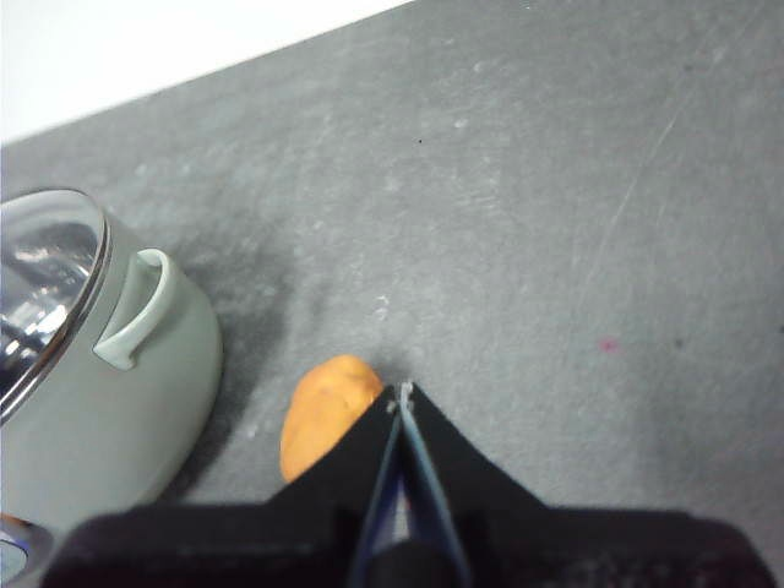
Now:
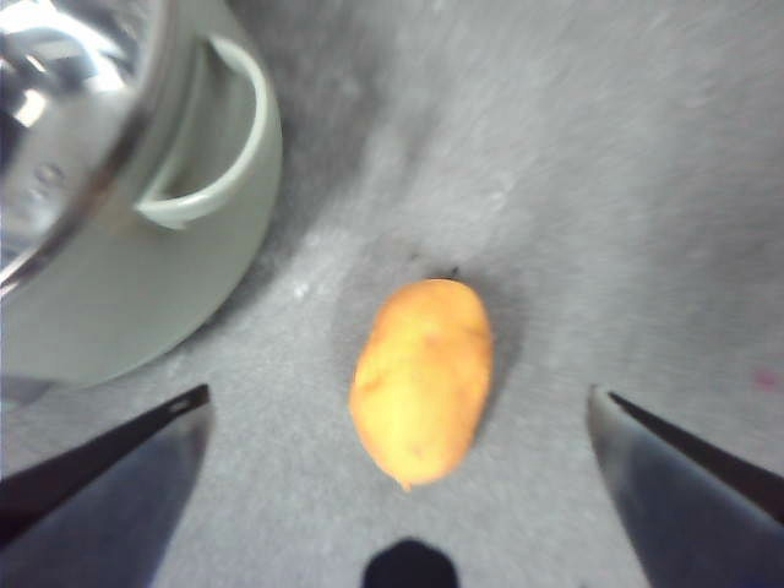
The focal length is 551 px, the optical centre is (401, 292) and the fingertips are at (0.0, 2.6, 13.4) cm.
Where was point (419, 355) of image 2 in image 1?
[316, 401]
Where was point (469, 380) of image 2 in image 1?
[358, 407]
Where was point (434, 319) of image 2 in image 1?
[325, 376]
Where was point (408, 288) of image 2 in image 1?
[312, 373]
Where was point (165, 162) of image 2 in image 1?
[110, 319]
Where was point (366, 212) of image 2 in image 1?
[293, 359]
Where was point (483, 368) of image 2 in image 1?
[367, 397]
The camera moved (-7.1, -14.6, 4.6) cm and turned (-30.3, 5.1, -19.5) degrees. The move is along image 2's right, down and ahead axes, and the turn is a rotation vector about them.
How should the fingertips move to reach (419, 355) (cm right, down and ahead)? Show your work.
Match in image 1: (316, 401)
Lens distortion: small
Without the rotation = (316, 401) rotated by (30.3, -5.1, 19.5) degrees = (277, 58)
Disparity in y = 58 - 355 = -297 px
Pixels from centre = 58 - 292 = -234 px
Depth = (focal length * move down - pixels from centre * move ahead) / disparity = (551 * (-14.6) - (-234) * 4.6) / (-297) = (-8044.6 - (-1076.4)) / (-297) = -6968.2 / (-297) = 23.5 cm
Right of the camera = (x - centre x) * depth / focal length = (419 - 401) * 23.5 / 551 = 0.8 cm
Down from the camera = (y - centre y) * depth / focal length = (355 - 292) * 23.5 / 551 = 2.7 cm
From the fingertips = (right, down, depth) - fingertips = (0.8, 2.7, 23.5) - (0.0, 2.6, 13.4) = (0.8, 0.1, 10.1) cm
Between the fingers? no
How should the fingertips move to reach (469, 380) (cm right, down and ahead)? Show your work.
Match in image 1: (358, 407)
Lens distortion: small
Without the rotation = (358, 407) rotated by (30.3, -5.1, 19.5) degrees = (319, 81)
Disparity in y = 81 - 380 = -299 px
Pixels from centre = 81 - 292 = -211 px
Depth = (focal length * move down - pixels from centre * move ahead) / disparity = (551 * (-14.6) - (-211) * 4.6) / (-299) = (-8044.6 - (-970.6)) / (-299) = -7074 / (-299) = 23.7 cm
Right of the camera = (x - centre x) * depth / focal length = (469 - 401) * 23.7 / 551 = 2.9 cm
Down from the camera = (y - centre y) * depth / focal length = (380 - 292) * 23.7 / 551 = 3.8 cm
From the fingertips = (right, down, depth) - fingertips = (2.9, 3.8, 23.7) - (0.0, 2.6, 13.4) = (2.9, 1.2, 10.3) cm
Between the fingers? no
